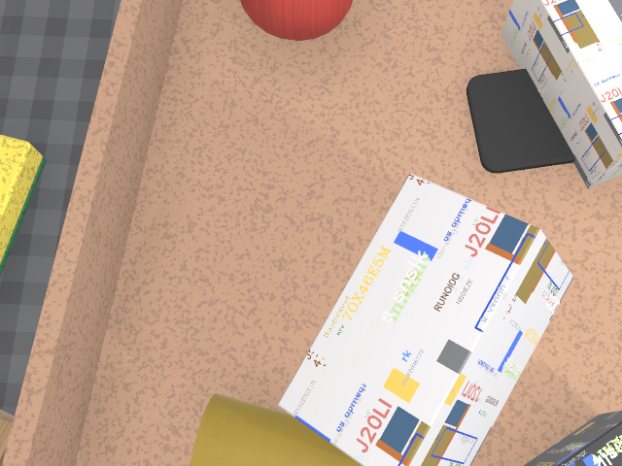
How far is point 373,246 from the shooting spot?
1.203 feet

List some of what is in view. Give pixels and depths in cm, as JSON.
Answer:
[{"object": "box", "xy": [429, 332], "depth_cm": 34.0}]

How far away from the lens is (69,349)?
1.427 feet

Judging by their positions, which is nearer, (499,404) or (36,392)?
(499,404)

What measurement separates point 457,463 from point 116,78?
11.14 inches

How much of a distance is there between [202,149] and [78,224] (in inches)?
4.51

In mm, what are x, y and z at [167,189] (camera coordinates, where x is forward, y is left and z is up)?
(514, 93, 28)

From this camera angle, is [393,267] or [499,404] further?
[499,404]

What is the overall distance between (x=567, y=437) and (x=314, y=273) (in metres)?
0.18

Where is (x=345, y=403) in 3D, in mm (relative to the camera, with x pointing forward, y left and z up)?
(348, -15, -75)

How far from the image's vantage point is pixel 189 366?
482 mm

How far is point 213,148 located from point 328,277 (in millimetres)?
116

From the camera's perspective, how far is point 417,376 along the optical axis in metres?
0.34

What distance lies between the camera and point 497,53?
20.84 inches

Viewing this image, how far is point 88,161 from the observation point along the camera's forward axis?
0.44 metres

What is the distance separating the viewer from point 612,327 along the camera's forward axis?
475 mm

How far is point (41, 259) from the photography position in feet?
1.67

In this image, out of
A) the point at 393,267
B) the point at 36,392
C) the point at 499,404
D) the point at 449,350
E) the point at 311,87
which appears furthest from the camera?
the point at 311,87
